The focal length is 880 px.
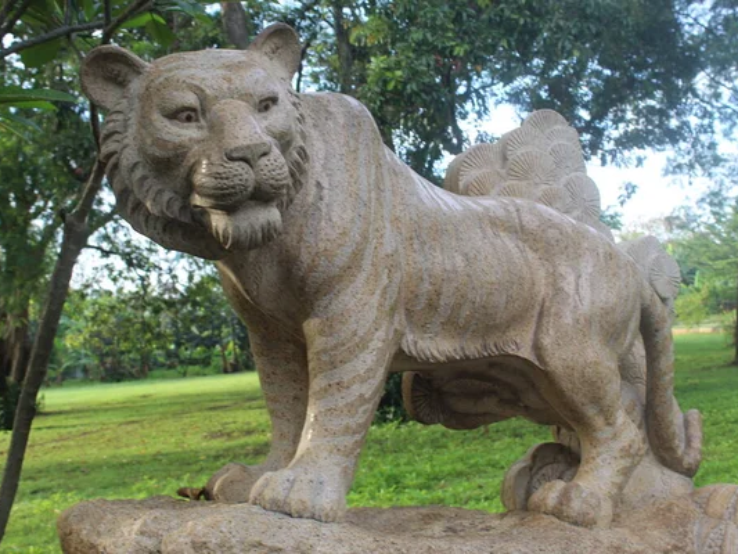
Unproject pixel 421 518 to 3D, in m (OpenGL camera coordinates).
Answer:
(0.14, -0.64, -2.32)

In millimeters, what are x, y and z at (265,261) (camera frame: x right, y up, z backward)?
(-225, 35, -1912)

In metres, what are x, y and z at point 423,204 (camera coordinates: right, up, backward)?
(0.13, 0.18, -2.14)

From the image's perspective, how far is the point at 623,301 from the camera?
7.83 ft

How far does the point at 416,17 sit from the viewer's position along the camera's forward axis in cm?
646

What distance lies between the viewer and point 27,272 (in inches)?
312

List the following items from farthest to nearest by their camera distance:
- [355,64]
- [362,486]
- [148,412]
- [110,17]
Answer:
[148,412], [355,64], [362,486], [110,17]

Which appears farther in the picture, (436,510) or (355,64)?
(355,64)

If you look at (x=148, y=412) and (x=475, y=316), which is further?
(x=148, y=412)

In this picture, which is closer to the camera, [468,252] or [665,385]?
[468,252]

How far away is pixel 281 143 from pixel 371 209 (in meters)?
0.29

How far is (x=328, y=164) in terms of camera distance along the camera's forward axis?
1.97 m

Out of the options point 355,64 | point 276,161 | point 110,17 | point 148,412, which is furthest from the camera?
point 148,412

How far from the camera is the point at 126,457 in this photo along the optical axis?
9.12 meters

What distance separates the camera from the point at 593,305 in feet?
7.52

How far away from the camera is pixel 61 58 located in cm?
597

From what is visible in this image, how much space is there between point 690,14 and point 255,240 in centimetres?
917

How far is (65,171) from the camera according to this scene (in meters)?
7.36

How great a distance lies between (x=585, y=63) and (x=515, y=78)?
68 cm

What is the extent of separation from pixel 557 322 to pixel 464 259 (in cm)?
31

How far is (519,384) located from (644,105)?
7.34 m

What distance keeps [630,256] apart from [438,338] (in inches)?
32.6

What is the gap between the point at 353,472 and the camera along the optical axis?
76.0 inches
